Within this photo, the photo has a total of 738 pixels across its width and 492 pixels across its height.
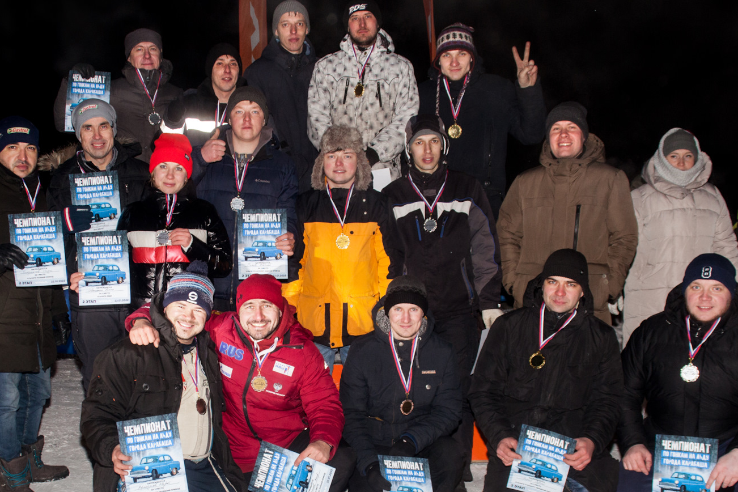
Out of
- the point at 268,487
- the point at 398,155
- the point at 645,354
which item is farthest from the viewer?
the point at 398,155

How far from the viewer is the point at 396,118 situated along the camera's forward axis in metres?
5.45

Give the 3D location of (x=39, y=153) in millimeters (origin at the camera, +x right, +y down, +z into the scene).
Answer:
(-2161, -609, 4661)

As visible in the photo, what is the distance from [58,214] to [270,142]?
5.05ft

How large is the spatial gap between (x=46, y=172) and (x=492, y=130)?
325 centimetres

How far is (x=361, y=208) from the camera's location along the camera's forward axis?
4.63m

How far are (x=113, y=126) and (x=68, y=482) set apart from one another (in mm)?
2262

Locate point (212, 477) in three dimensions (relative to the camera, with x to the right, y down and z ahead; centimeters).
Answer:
(-80, 119, 370)

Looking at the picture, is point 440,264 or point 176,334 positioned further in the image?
point 440,264

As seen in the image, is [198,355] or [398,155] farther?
[398,155]

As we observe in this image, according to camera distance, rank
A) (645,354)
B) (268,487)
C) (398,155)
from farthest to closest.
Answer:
(398,155), (645,354), (268,487)

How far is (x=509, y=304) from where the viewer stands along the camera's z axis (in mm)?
9120

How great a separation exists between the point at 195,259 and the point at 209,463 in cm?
116

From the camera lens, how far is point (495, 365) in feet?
13.8

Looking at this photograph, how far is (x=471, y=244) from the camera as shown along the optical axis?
4.71m

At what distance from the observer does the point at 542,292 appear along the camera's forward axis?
169 inches

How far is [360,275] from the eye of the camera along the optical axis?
4.59m

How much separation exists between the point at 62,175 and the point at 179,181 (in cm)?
79

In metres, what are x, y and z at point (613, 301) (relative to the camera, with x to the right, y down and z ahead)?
(1.65, 0.38, 5.13)

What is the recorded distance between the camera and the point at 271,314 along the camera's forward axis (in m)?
3.89

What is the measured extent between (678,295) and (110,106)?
3581mm

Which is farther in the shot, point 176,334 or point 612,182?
point 612,182

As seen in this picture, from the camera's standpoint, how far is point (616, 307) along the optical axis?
530 centimetres
